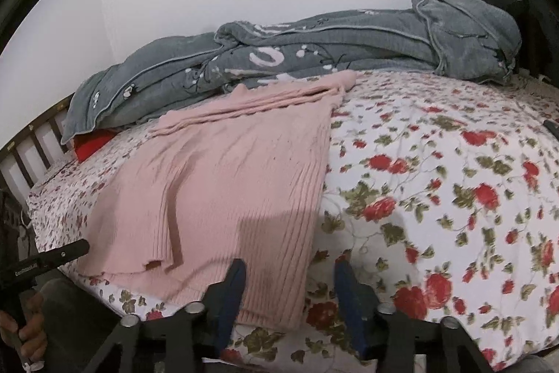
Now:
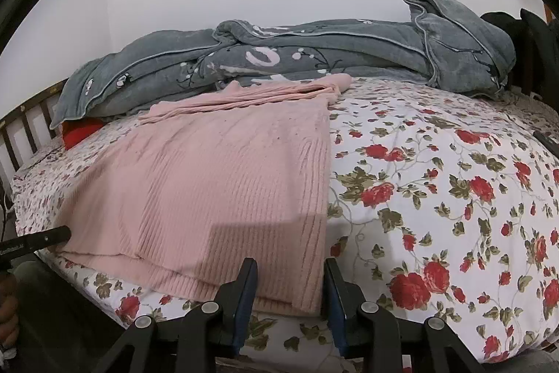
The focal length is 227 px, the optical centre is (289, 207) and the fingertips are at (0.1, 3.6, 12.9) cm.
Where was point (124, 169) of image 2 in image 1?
[136, 186]
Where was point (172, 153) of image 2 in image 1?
[181, 166]
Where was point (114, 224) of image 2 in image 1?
[130, 240]
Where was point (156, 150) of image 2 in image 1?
[166, 164]
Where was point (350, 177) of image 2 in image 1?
[354, 192]
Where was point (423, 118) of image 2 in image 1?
[428, 120]
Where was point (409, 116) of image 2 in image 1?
[413, 119]
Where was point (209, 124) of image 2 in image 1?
[217, 135]
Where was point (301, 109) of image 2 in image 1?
[305, 116]
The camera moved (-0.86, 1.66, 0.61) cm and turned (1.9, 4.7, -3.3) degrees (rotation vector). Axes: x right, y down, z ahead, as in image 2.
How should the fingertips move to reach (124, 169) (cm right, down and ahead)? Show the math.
In image 1: (136, 186)
Lens distortion: too large to triangulate
Depth ≈ 18.9 cm
Right of the camera ≈ -17.3 cm
Down from the camera ≈ -4.0 cm
From the fingertips = (right, down, depth) − fingertips = (-17.3, -4.0, 18.9) − (0.1, 3.6, 12.9) = (-17.4, -7.6, 6.0) cm
Between the fingers? no
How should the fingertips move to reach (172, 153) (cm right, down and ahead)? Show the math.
In image 1: (181, 166)
Lens distortion: too large to triangulate
Depth ≈ 18.5 cm
Right of the camera ≈ -10.8 cm
Down from the camera ≈ -5.0 cm
From the fingertips = (right, down, depth) − fingertips = (-10.8, -5.0, 18.5) − (0.1, 3.6, 12.9) = (-10.9, -8.6, 5.6) cm
Between the fingers? no
